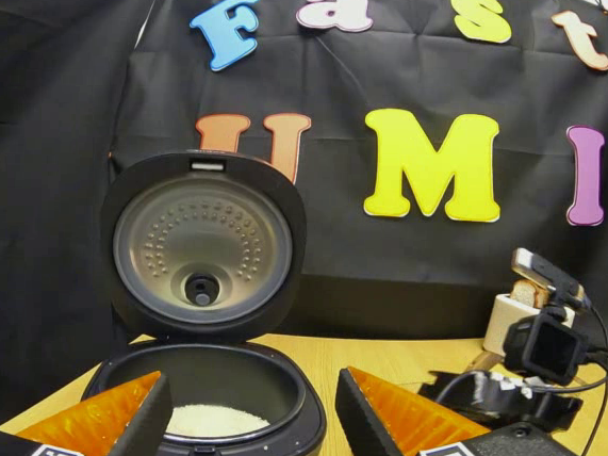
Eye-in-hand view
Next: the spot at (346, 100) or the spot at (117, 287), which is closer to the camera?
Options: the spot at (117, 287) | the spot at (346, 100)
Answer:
the spot at (117, 287)
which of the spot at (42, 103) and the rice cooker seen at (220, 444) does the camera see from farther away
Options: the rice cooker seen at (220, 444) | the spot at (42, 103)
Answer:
the spot at (42, 103)
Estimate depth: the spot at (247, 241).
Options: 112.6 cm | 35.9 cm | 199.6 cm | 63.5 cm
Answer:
35.9 cm
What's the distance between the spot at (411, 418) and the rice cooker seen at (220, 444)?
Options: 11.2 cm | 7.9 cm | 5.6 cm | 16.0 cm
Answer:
16.0 cm
